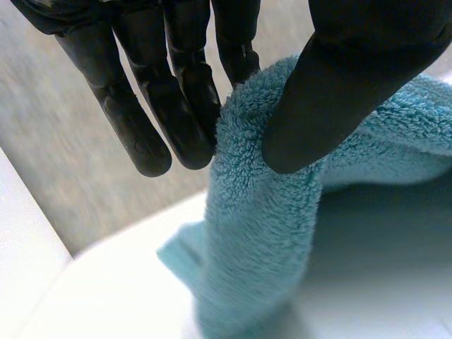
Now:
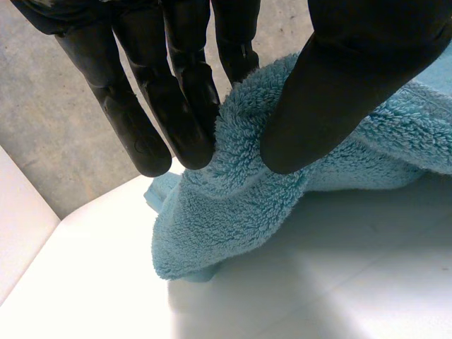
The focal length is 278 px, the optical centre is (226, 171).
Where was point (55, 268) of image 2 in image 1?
[64, 321]
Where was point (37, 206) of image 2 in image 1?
[51, 244]
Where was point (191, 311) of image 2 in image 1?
out of view
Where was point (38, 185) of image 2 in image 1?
[54, 221]
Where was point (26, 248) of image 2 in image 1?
[36, 292]
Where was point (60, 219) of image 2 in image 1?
[72, 255]
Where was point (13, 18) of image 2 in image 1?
[47, 60]
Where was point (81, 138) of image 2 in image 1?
[101, 175]
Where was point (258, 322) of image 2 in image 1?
out of view
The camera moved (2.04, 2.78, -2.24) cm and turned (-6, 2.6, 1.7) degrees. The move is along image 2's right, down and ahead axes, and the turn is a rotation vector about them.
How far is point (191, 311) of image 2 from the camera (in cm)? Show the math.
In image 1: out of view, so can't triangulate
Depth ~ 20.9 cm
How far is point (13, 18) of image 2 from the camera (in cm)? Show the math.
In image 1: (47, 60)
Lens distortion: small
With the camera's turn undone = (47, 60) rotated by (6, -2.6, -1.7) degrees = (15, 26)
Parallax in y = 26 - 18 = 8 px, too small to triangulate
Depth ~ 52.5 cm
